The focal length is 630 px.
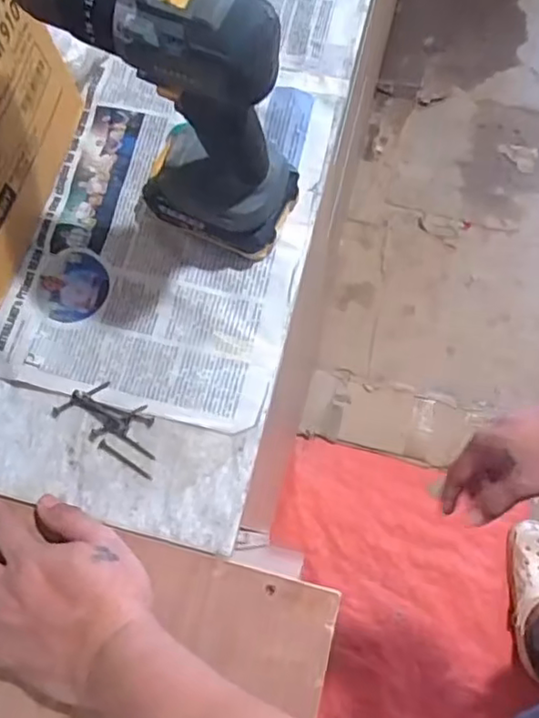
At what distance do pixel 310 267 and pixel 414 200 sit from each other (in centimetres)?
32.3

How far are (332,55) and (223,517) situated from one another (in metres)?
0.41

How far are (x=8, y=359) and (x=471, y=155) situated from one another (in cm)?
135.0

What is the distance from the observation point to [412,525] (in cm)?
133.7

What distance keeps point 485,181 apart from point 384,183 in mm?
239

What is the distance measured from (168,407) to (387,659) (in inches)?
39.25

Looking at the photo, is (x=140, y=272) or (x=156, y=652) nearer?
(x=156, y=652)

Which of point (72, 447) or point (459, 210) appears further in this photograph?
point (459, 210)

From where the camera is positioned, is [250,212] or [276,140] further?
[276,140]

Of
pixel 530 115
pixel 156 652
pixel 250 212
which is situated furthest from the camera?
pixel 530 115

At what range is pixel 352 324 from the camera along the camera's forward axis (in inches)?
56.04

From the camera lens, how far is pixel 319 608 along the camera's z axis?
44.1 centimetres

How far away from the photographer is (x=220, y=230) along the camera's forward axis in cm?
49.6

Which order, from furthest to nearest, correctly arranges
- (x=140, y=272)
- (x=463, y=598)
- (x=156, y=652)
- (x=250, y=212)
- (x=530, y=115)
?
(x=530, y=115)
(x=463, y=598)
(x=140, y=272)
(x=250, y=212)
(x=156, y=652)

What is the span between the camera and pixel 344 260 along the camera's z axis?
56.67 inches

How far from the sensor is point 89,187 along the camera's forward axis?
1.789ft

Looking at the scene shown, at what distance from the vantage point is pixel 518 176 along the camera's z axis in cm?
151.7

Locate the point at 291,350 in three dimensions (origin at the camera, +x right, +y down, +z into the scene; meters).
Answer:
(0.048, -0.018, 1.399)

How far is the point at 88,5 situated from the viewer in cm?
33.7

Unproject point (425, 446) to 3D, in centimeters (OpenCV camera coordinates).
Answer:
(33.2, 18.6, 136.4)

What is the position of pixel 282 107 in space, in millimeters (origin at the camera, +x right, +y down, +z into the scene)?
(11, -219, 550)

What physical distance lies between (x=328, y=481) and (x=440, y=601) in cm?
32.1

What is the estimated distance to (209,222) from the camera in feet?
1.61
